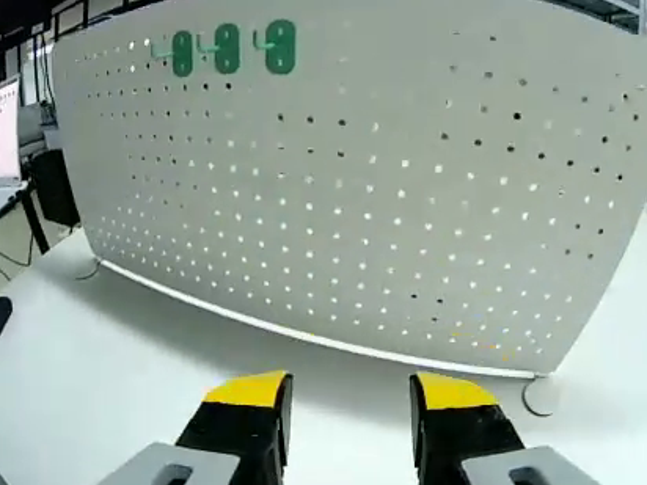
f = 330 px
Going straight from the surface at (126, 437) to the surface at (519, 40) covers 48.4 centimetres.
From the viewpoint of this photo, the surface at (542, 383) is 30.7 centimetres away.
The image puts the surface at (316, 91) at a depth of 23.4 centimetres.
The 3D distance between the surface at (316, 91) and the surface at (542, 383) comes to 39.7 centimetres.
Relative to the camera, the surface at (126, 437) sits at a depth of 25.2 centimetres.
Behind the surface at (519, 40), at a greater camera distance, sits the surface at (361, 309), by 16.9 centimetres.
